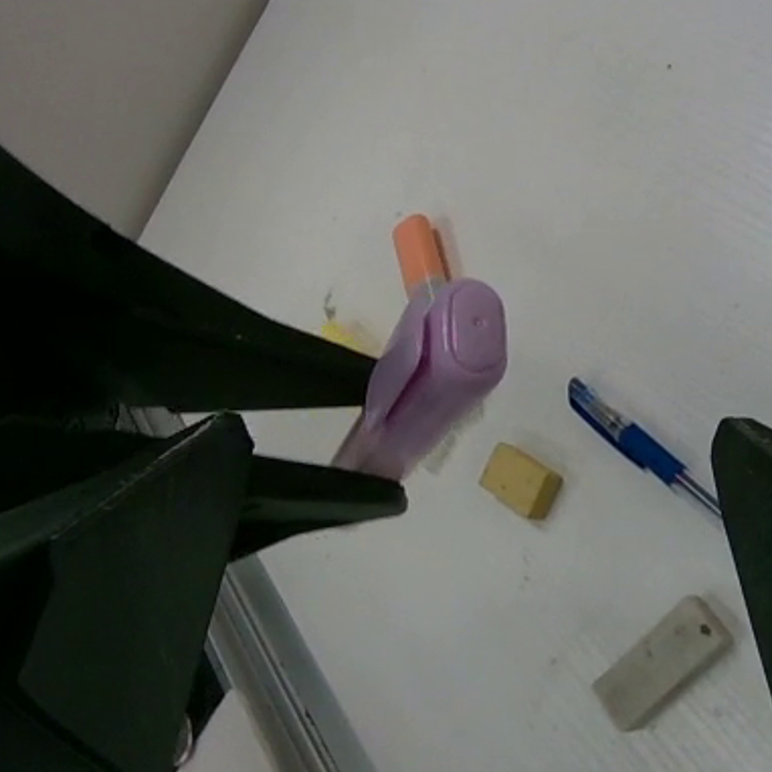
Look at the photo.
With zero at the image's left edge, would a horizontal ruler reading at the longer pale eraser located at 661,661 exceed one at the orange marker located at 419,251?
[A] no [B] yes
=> B
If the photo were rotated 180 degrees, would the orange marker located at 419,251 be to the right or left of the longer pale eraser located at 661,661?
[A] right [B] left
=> A
